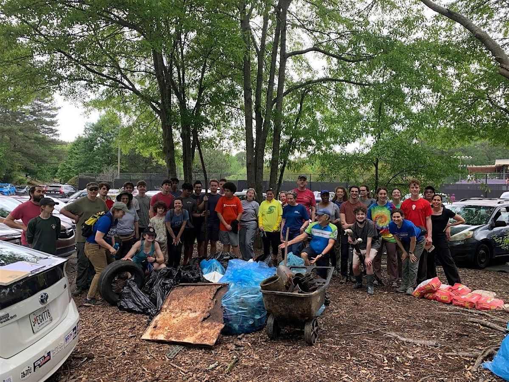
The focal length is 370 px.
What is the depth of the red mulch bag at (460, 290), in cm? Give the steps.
Edges: (449, 290), (471, 290)
Physical span: about 35.6 cm
Span in the image = 471 - 449 = 22 px
Distance = focal length * physical span / span in the image = 370 * 35.6 / 22 = 598.7 cm
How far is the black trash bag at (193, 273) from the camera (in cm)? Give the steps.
Edges: (180, 279), (204, 279)
Physical span: about 39.1 cm
Span in the image = 204 - 180 = 24 px
Distance = focal length * physical span / span in the image = 370 * 39.1 / 24 = 602.8 cm
